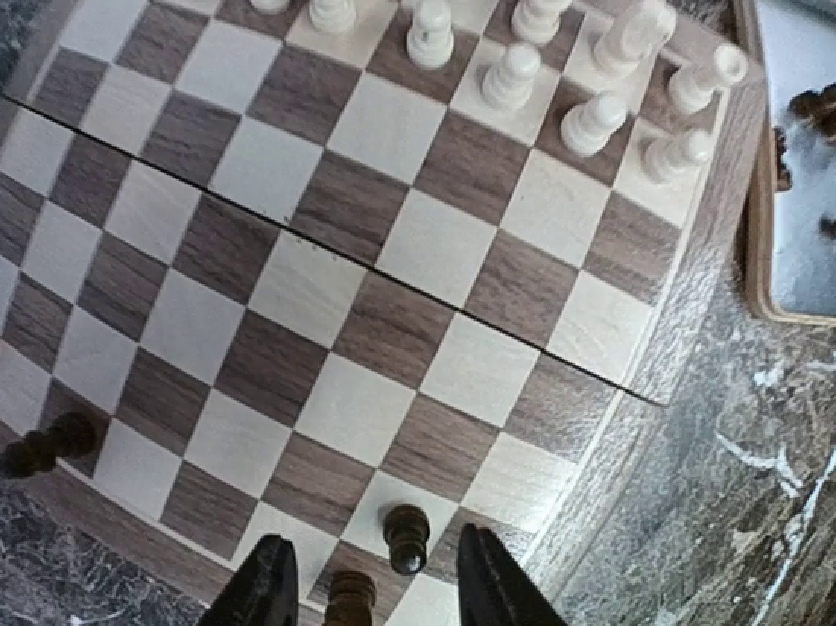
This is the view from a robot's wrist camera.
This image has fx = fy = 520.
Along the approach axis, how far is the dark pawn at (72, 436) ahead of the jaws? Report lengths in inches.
2.4 in.

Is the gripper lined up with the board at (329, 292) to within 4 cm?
Yes.

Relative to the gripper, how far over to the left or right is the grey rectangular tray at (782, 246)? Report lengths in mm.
Right 179 mm.

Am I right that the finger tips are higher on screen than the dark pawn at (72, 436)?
No.

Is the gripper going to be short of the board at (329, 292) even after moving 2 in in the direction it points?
Yes.

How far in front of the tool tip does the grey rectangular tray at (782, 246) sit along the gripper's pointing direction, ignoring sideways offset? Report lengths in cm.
10.7 cm.

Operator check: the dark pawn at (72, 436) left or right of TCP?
Left.

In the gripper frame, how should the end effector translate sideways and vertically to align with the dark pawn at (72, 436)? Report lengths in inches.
Left 4.2 in; down 1.2 in.

